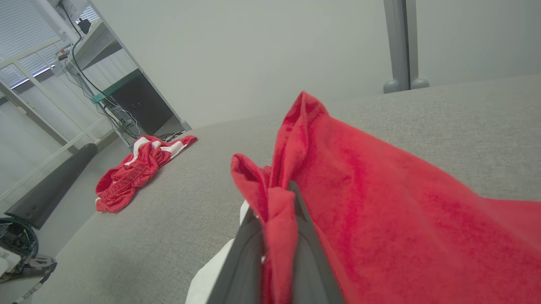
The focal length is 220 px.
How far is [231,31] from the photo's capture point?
71.7cm

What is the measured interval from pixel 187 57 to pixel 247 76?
260 mm

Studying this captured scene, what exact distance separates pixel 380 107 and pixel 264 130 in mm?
188

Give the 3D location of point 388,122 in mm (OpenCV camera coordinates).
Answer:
(143, -36, 270)

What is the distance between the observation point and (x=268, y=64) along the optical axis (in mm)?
739

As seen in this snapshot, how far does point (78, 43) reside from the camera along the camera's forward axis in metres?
1.242

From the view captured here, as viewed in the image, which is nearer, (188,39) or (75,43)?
(188,39)

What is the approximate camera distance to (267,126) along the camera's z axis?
0.409m

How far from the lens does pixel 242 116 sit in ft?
3.164

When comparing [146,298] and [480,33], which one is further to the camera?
[480,33]

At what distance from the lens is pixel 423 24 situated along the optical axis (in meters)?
0.483

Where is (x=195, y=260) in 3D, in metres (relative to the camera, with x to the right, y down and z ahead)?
(-0.079, 0.115, 0.226)

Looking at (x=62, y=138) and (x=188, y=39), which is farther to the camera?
(x=62, y=138)

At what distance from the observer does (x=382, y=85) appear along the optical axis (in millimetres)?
623

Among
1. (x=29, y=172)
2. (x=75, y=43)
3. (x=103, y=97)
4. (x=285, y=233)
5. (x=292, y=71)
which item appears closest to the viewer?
(x=285, y=233)

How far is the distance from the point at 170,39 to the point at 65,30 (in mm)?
1096

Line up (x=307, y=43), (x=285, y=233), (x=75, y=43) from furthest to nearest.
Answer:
1. (x=75, y=43)
2. (x=307, y=43)
3. (x=285, y=233)

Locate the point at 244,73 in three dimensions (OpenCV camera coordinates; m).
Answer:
(-0.091, -0.277, 0.806)

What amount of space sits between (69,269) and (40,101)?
9.496ft

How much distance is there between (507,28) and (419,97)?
0.337 metres

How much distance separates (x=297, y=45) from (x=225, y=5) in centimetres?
24.2

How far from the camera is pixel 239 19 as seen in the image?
68.1 centimetres

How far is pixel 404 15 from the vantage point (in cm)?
50.3
